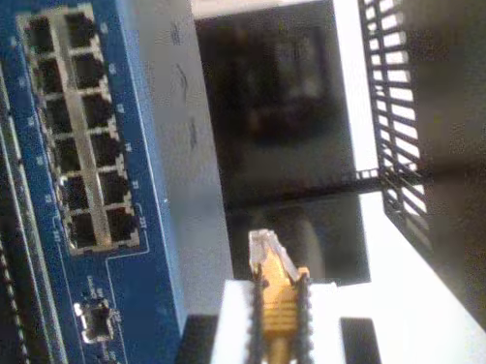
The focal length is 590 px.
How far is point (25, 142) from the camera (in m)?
0.21
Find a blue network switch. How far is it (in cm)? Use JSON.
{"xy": [83, 18], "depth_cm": 20.2}
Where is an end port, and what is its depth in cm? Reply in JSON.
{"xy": [95, 312], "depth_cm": 22.0}
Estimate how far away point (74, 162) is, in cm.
21.0
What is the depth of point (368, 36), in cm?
55.8
